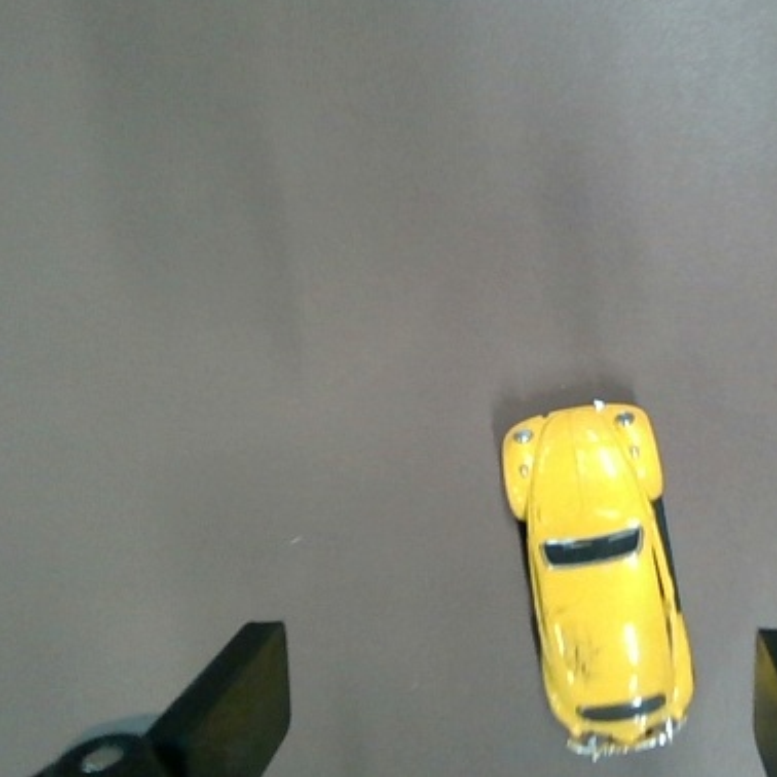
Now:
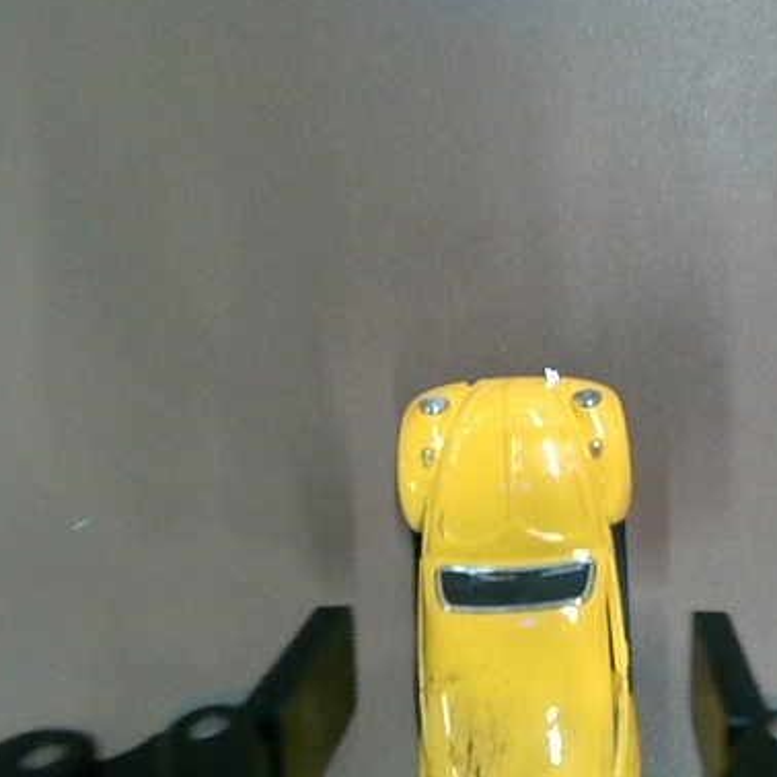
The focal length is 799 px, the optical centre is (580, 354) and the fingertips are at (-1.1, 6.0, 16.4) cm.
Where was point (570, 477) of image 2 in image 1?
[619, 473]
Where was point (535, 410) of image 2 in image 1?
[591, 430]
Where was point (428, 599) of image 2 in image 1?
[537, 563]
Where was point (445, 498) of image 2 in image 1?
[539, 497]
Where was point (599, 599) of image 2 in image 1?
[647, 551]
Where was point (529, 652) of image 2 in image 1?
[607, 590]
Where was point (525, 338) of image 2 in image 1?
[577, 378]
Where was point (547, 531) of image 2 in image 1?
[608, 511]
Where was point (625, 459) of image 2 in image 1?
[655, 457]
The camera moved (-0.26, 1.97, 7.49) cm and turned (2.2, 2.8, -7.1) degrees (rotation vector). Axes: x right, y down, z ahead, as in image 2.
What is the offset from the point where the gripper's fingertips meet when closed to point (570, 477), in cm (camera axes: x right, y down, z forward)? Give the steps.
Match in image 1: (619, 473)
Lens distortion: small
Corrected for the turn = (619, 473) rotated by (-2.2, -2.8, 7.1) degrees = (563, 506)
Disparity in y = 506 − 477 = 29 px
Pixels from centre = 506 − 354 = 152 px
Depth = (focal length × move down − pixels from centre × move ahead) ÷ disparity = (799 × 1.97 − 152 × 7.49) ÷ 29 = (1574.03 − 1138.48) ÷ 29 = 435.55 ÷ 29 = 15.0 cm
Right of the camera = (x − centre x) × depth ÷ focal length = (570 − 580) × 15.0 ÷ 799 = -0.2 cm
Down from the camera = (y − centre y) × depth ÷ focal length = (477 − 354) × 15.0 ÷ 799 = 2.3 cm
From the fingertips = (right, down, depth) − fingertips = (-0.2, 2.3, 15.0) − (-1.1, 6.0, 16.4) = (0.9, -3.7, -1.4) cm
Would the fingertips close on that exact spot? no
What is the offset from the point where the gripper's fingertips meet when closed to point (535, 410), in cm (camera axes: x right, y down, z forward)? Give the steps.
Match in image 1: (591, 430)
Lens distortion: small
Corrected for the turn = (591, 430) rotated by (-2.2, -2.8, 7.1) degrees = (541, 459)
Disparity in y = 459 − 410 = 49 px
Pixels from centre = 459 − 354 = 105 px
Depth = (focal length × move down − pixels from centre × move ahead) ÷ disparity = (799 × 1.97 − 105 × 7.49) ÷ 49 = (1574.03 − 786.45) ÷ 49 = 787.58 ÷ 49 = 16.1 cm
Right of the camera = (x − centre x) × depth ÷ focal length = (535 − 580) × 16.1 ÷ 799 = -0.9 cm
Down from the camera = (y − centre y) × depth ÷ focal length = (410 − 354) × 16.1 ÷ 799 = 1.1 cm
From the fingertips = (right, down, depth) − fingertips = (-0.9, 1.1, 16.1) − (-1.1, 6.0, 16.4) = (0.2, -4.9, -0.3) cm
Would the fingertips close on that exact spot? no
